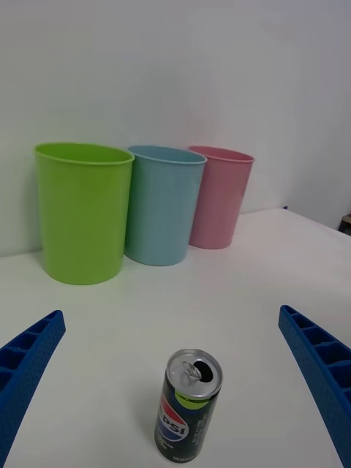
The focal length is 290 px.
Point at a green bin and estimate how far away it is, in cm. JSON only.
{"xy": [80, 211], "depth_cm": 45.4}
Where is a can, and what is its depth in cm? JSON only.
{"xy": [188, 404], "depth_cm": 24.3}
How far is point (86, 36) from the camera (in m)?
0.492
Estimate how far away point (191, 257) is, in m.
0.662
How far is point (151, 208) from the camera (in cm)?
55.2
